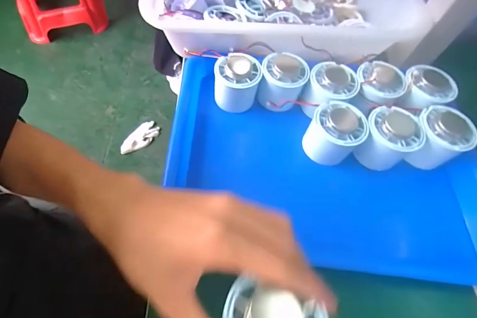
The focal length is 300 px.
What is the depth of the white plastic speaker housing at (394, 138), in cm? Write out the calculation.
Edge pixels: (402, 109), (375, 171)
Real span: about 7.4 cm
Span in the image = sqrt((402 - 375)^2 + (171 - 109)^2) = 68 px
Distance = focal length * real span / span in the image = 300 * 7.4 / 68 = 32.6 cm
